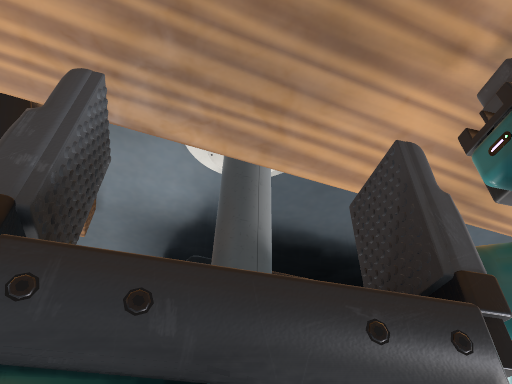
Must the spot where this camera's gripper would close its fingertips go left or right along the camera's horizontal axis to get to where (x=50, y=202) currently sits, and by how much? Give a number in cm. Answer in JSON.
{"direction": "left", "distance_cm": 4.4}

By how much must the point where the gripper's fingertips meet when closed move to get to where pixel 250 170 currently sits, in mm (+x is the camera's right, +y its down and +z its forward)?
(-14, -54, 1033)

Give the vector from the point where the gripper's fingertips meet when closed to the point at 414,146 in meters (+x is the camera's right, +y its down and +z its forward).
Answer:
(0.056, 0.000, -0.008)

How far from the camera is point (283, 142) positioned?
411 mm

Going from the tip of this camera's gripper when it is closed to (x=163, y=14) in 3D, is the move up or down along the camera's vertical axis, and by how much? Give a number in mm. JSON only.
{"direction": "up", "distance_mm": 135}

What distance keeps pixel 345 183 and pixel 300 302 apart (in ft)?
1.333

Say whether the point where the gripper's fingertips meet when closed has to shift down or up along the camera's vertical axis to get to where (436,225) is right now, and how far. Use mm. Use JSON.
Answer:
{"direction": "down", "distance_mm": 24}

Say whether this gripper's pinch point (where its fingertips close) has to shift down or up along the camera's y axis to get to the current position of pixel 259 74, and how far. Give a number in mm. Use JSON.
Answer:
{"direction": "up", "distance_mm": 97}

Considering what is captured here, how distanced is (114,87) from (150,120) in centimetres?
4.8

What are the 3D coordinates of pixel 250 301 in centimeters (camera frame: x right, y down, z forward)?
(-0.1, 2.0, 6.5)

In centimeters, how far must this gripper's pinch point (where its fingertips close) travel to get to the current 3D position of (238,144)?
28.7

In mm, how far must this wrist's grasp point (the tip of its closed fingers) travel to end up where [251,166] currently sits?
1048

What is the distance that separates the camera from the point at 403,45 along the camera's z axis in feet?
1.063

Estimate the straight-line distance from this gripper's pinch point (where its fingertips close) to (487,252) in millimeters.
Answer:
146

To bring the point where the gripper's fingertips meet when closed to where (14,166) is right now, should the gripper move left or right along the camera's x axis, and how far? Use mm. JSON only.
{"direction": "left", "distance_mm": 49}

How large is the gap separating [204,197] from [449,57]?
153.3 centimetres

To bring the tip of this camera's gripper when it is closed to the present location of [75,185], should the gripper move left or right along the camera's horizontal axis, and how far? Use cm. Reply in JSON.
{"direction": "left", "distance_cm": 4.5}

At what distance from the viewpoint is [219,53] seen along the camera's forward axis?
1.094ft

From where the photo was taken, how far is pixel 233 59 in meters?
0.337

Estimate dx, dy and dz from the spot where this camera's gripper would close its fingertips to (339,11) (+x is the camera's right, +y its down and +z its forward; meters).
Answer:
(0.072, -0.135, 0.173)
